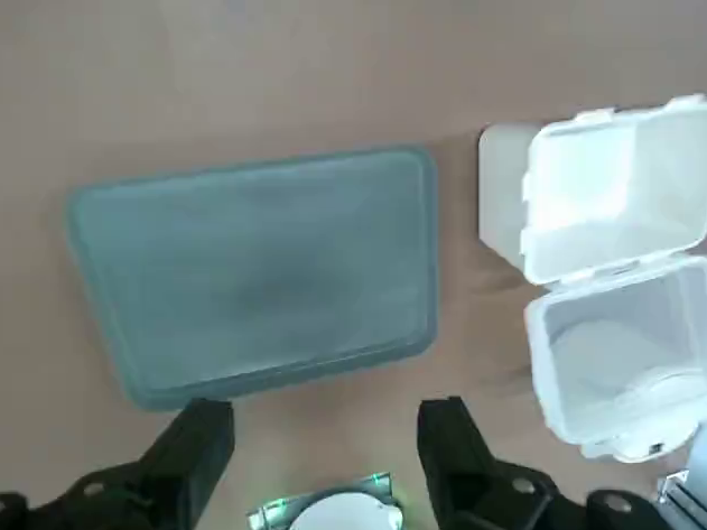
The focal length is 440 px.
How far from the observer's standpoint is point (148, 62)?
36.4cm

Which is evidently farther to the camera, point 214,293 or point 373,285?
point 373,285

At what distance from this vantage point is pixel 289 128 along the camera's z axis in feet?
1.346

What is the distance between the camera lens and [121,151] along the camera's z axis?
382 millimetres

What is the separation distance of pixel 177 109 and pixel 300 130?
0.360ft

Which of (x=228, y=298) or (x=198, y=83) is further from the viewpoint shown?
(x=228, y=298)

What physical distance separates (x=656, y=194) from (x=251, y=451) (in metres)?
0.569

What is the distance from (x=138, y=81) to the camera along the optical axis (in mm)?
367

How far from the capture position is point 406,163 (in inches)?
17.49

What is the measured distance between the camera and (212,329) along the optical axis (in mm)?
455

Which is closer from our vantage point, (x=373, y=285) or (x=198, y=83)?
(x=198, y=83)

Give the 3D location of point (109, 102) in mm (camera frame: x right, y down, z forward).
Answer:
(-207, -138, 367)

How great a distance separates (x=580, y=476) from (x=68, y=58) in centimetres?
88.4

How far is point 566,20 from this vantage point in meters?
0.439

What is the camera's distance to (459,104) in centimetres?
44.3

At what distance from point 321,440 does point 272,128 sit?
381mm

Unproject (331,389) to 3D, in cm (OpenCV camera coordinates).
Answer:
(-2.7, 15.1, 52.4)
